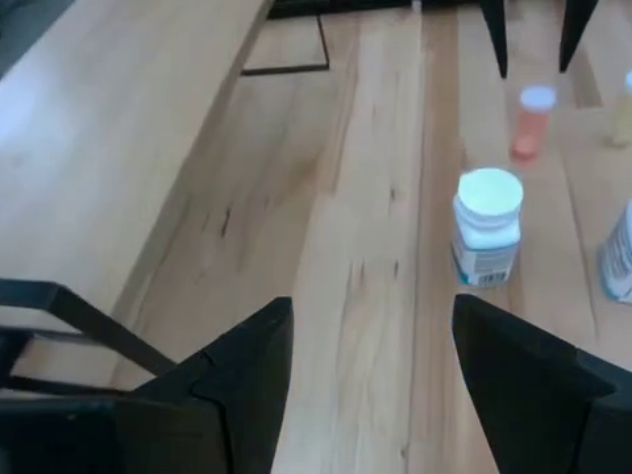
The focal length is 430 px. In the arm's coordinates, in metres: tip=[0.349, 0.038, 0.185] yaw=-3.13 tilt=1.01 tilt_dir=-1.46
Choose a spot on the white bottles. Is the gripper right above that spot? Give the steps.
White bottles: at (487, 225)
Where the gripper would land: (403, 460)
Error right in the image: about 0.066 m
Error up in the image: about 0.115 m
Image right, in the arm's axes = (cos(yaw), sin(yaw)) = (cos(-3.13), sin(-3.13)) = (-1.000, -0.012)
Image up, in the arm's axes = (-sin(yaw), cos(yaw)) = (0.012, -1.000)
Move = error right * image right + error up * image up = 0.066 * (-1.000, -0.012) + 0.115 * (0.012, -1.000) = (-0.065, -0.116) m
Goal = tip + move = (0.349, 0.038) + (-0.065, -0.116) = (0.284, -0.078) m
Distance to move = sqrt((-0.065)^2 + (-0.116)^2) = 0.133 m
Lined up (within 0.02 m)? 0.133 >= 0.02, so no
